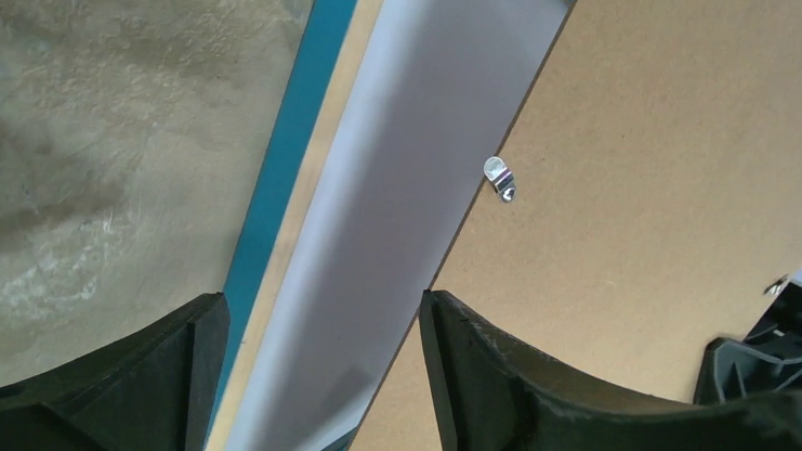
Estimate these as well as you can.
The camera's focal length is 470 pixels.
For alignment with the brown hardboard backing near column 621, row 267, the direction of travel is right.
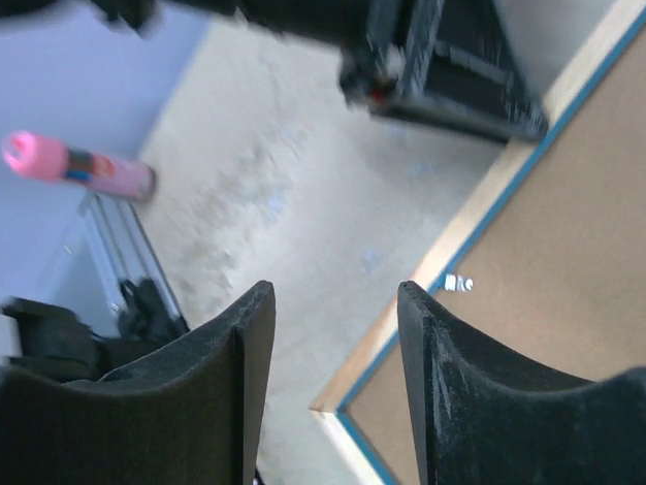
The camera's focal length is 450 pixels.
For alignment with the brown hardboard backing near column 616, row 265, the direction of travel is right.
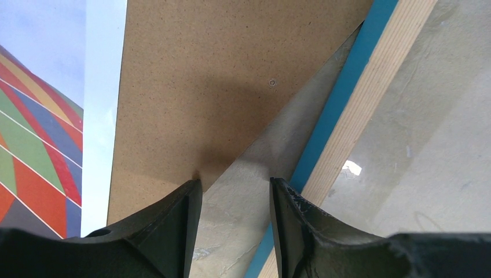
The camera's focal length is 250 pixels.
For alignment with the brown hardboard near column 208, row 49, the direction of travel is left.
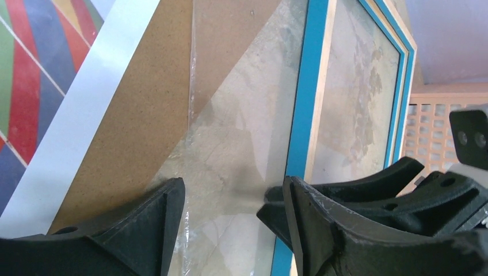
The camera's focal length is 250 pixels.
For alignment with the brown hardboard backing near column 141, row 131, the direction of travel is left.
